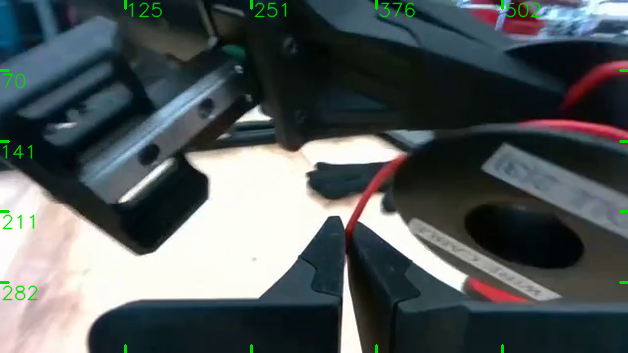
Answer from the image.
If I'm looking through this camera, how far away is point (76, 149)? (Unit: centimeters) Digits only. 7.4
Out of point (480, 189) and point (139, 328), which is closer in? point (139, 328)
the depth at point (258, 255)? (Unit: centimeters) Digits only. 30.5
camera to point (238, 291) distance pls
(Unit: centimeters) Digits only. 26.4
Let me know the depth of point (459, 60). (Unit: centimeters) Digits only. 8.1
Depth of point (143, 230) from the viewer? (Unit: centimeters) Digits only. 9.4
